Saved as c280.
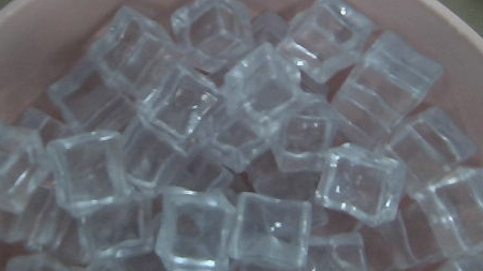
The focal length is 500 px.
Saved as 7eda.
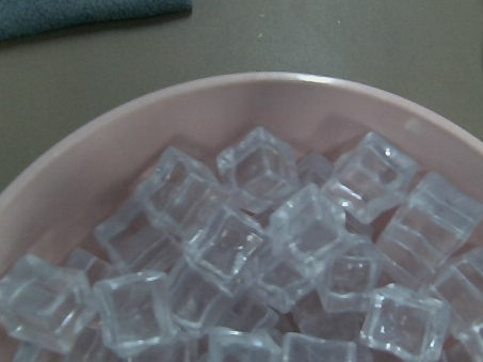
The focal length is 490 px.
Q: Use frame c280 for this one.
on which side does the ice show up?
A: right
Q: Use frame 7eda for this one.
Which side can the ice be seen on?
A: right
